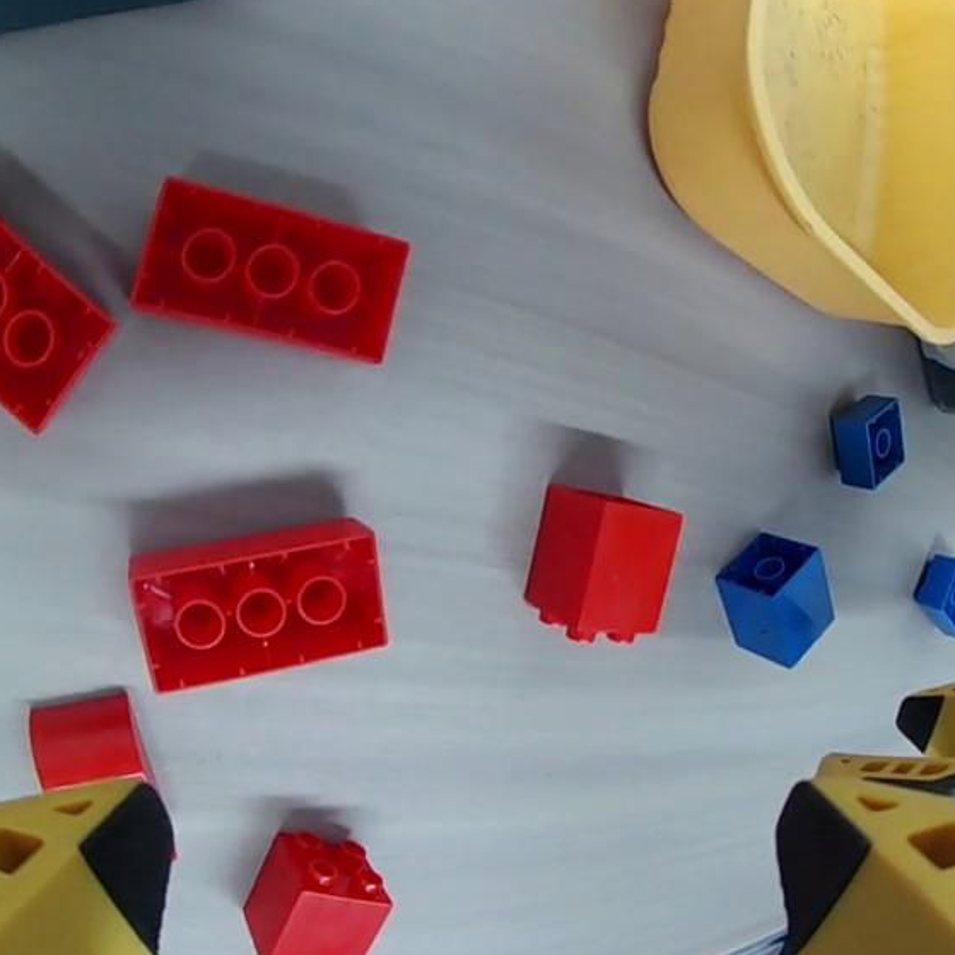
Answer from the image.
Q1. Would cropping away the left half of this picture keep the yellow tub at pixel [815, 118] in view?
A1. yes

Q2. Is a right pan the correct fix for the small blue brick at pixel [773, 588] being off-centre?
A2. yes

Q3. Bucketing x into two bins where bin 0 is the right half, which does the yellow tub at pixel [815, 118] fall in, column 0 or column 1?
A3. column 0

Q4. Which direction, left or right, would you tug the small blue brick at pixel [773, 588] to get it farther from the middle of the image?
A4. right

